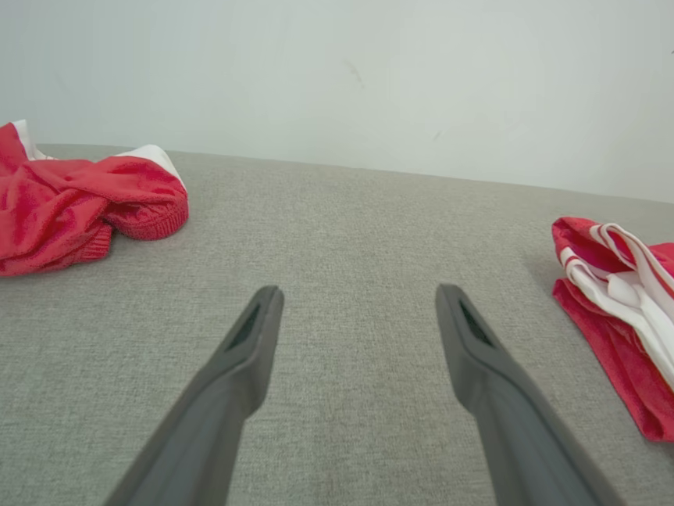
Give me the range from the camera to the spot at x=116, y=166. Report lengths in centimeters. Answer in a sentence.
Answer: The spot at x=116, y=166 sits about 26.0 centimeters away.
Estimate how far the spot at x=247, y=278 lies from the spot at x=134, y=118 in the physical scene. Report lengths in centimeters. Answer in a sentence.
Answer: It comes to 49.1 centimeters.
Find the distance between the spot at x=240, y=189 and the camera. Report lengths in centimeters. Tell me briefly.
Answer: Approximately 34.9 centimeters.
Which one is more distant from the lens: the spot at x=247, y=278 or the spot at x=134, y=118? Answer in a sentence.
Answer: The farther one is the spot at x=134, y=118.
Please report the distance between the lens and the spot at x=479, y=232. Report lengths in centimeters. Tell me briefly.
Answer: 33.1 centimeters from the camera.
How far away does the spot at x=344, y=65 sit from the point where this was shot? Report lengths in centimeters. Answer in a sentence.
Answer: The camera is 57.9 centimeters from the spot at x=344, y=65.
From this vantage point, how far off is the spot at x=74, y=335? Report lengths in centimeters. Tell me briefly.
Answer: Close to 20.0 centimeters.
